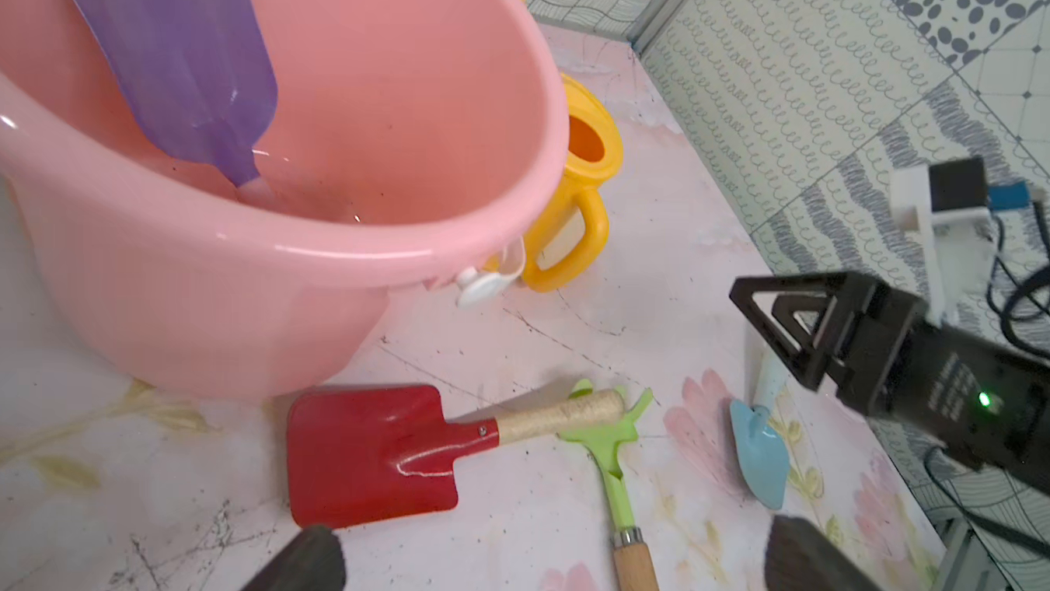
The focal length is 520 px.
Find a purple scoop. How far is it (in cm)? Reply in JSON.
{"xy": [162, 2], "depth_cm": 23.1}
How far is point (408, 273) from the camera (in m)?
0.153
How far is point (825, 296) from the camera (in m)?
0.315
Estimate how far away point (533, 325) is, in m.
0.404
